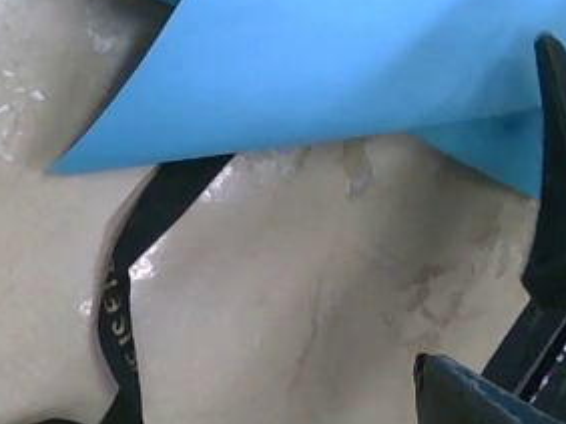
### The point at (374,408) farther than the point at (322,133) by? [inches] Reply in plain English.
Relative to the point at (322,133), the point at (374,408) is further back by 3.2 inches.

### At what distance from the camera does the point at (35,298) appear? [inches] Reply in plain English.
Along the camera's viewing axis, the point at (35,298) is 13.6 inches out.

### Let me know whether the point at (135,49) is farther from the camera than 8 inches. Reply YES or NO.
YES

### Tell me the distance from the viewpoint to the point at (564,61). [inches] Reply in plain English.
From where the picture was taken, the point at (564,61) is about 13.5 inches away.

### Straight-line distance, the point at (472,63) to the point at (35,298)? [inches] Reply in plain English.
The point at (35,298) lies at a distance from the point at (472,63) of about 8.9 inches.

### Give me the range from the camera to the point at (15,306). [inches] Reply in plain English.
The distance from the camera to the point at (15,306) is 13.5 inches.

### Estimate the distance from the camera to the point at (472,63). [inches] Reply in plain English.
The z-distance from the camera to the point at (472,63) is 14.4 inches.

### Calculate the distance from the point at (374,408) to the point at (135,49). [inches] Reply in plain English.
Between the point at (374,408) and the point at (135,49), the distance is 9.1 inches.

